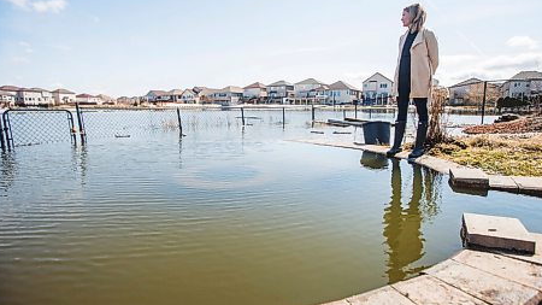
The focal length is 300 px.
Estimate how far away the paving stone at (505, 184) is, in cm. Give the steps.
Opposite edges: (489, 181), (517, 185)
Real size ≈ 33.2 cm
Size in the image = √((517 − 489)² + (185 − 181)²) = 28 px
Distance from the camera = focal length × real size ÷ size in the image = 300 × 33.2 ÷ 28 = 355.7 cm
